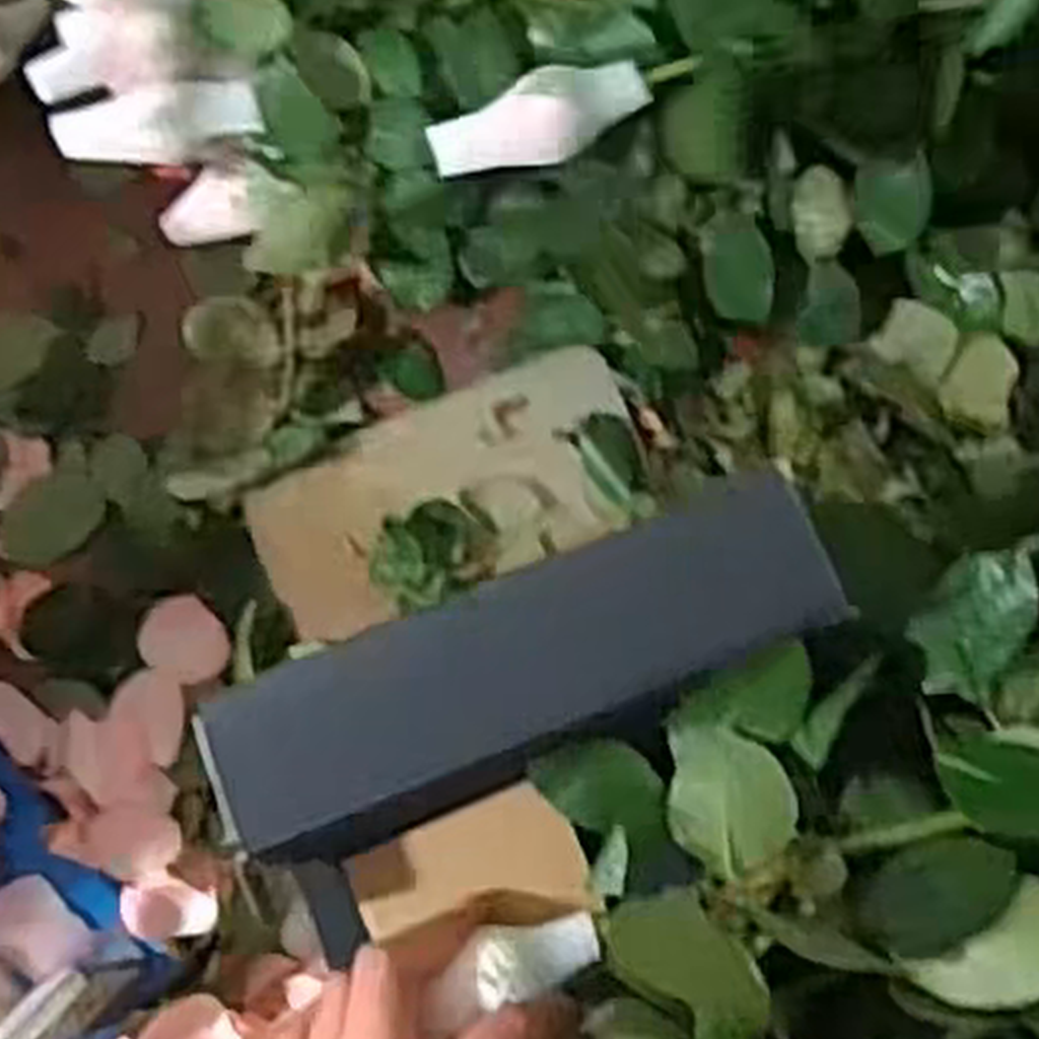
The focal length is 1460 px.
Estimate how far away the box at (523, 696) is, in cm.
49.9
